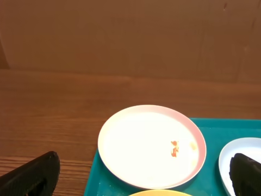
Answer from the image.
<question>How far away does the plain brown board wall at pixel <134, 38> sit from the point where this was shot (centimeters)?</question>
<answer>56.3 centimeters.</answer>
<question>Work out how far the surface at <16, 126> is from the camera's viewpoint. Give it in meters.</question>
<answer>0.386 meters.</answer>
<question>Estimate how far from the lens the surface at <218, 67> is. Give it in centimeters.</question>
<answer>57.8 centimeters.</answer>
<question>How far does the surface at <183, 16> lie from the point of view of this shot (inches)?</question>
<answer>20.4 inches.</answer>
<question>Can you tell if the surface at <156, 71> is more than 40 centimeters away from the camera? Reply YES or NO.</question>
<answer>YES.</answer>
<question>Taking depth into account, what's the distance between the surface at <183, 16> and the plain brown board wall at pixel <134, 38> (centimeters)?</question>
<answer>16.3 centimeters.</answer>
